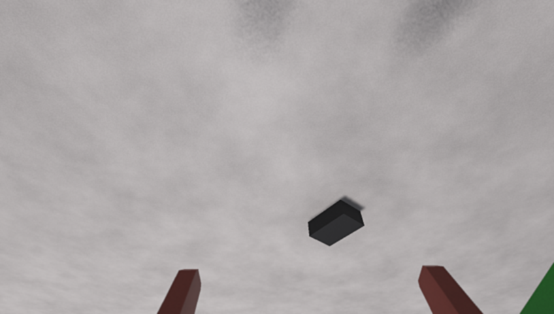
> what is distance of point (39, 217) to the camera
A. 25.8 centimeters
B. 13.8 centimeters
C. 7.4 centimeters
A. 25.8 centimeters
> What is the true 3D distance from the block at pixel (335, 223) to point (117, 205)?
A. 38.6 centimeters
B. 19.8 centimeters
B. 19.8 centimeters
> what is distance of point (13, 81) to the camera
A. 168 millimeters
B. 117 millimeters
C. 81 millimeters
A. 168 millimeters
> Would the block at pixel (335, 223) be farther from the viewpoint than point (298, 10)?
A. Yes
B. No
A. Yes
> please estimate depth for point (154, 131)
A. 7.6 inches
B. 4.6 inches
A. 7.6 inches
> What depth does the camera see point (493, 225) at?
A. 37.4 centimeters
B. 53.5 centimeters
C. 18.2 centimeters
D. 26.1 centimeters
D. 26.1 centimeters
